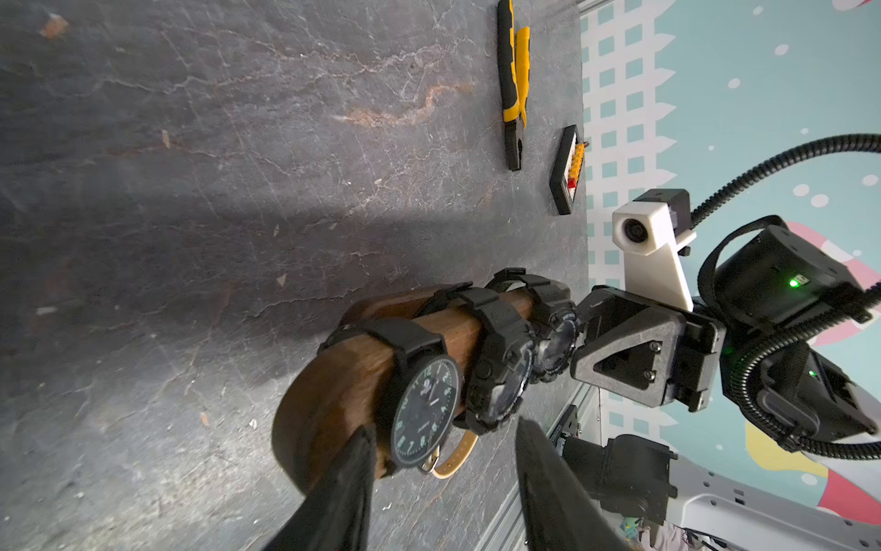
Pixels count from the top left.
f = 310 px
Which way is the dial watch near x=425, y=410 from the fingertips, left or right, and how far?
left by 0.007 metres

